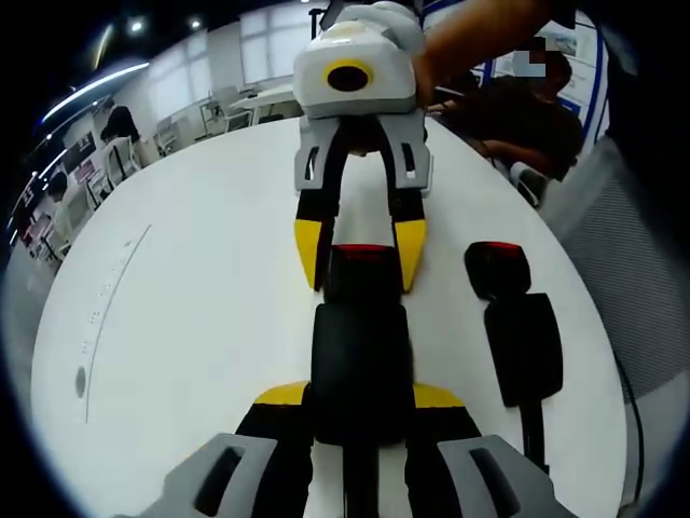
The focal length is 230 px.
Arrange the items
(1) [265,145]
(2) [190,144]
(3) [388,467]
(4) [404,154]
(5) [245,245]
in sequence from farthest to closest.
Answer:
(2) [190,144]
(1) [265,145]
(5) [245,245]
(4) [404,154]
(3) [388,467]

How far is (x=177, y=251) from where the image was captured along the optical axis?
194mm

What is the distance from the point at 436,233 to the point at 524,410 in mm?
167

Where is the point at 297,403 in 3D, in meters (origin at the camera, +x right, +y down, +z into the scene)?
(-0.025, 0.053, 0.083)

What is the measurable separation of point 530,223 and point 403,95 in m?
0.226

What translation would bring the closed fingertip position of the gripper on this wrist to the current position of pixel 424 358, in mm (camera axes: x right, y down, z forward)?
(39, -7, 18)

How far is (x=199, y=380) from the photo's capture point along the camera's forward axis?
119 mm

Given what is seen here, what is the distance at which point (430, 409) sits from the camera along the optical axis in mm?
79

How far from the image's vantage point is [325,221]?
6.03 inches

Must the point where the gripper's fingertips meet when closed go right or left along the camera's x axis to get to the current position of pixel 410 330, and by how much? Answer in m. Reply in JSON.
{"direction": "right", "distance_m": 0.032}

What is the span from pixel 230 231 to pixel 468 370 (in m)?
0.245

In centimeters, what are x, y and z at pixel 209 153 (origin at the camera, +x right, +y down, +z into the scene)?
(-33.3, -27.8, 38.3)

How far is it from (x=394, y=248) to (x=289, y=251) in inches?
3.52

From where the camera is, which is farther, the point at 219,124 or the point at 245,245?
the point at 219,124

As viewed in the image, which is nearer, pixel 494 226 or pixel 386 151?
pixel 386 151

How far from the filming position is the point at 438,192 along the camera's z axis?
0.247m

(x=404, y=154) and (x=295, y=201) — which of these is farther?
(x=295, y=201)

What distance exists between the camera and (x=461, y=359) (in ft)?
0.431

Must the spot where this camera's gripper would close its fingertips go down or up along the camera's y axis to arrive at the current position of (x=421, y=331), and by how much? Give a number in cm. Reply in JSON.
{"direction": "up", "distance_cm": 2.2}

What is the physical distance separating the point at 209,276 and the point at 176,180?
1.077ft

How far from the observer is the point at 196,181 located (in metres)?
0.295

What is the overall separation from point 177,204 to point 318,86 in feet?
0.960

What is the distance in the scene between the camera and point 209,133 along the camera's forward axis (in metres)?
2.934

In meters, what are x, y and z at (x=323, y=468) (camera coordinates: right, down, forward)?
(-0.018, 0.107, 0.093)

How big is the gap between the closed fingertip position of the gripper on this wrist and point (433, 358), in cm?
4.9

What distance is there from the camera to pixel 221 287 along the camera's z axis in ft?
0.547

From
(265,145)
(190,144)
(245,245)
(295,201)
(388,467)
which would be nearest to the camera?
(388,467)
